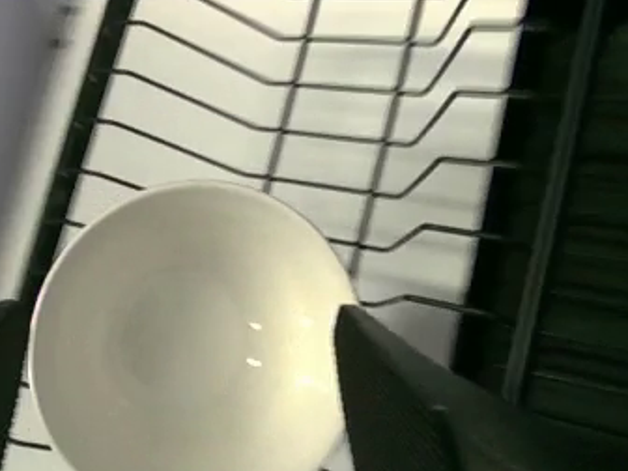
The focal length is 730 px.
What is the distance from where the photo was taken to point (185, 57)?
0.503 meters

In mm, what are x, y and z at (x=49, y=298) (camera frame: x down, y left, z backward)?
(21, 87, -231)

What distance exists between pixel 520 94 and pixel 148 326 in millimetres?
217

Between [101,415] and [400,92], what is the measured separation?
265 millimetres

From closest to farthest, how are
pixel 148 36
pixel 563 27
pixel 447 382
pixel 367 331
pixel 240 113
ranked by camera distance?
1. pixel 447 382
2. pixel 367 331
3. pixel 563 27
4. pixel 240 113
5. pixel 148 36

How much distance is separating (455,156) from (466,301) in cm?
8.8

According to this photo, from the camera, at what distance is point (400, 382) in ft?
0.353

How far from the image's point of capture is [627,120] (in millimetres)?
354

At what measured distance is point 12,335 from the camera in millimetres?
135

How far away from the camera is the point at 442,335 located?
14.79 inches

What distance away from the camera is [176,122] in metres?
0.493

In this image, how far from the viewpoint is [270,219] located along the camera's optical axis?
0.255m

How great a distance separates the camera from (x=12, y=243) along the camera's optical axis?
54.2 cm

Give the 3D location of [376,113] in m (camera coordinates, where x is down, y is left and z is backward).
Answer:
(-0.072, -0.035, -0.438)

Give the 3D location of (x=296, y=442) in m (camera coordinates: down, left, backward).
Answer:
(0.069, 0.006, -0.247)

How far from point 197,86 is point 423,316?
0.732ft

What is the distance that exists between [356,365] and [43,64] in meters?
0.528

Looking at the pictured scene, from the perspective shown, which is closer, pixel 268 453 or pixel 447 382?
pixel 447 382

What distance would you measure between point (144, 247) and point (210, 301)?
0.102 ft

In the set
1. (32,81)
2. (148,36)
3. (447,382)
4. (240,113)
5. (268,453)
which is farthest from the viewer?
(32,81)

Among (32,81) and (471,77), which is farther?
(32,81)

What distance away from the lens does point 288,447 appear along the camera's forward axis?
0.810ft

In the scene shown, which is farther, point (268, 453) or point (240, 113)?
point (240, 113)
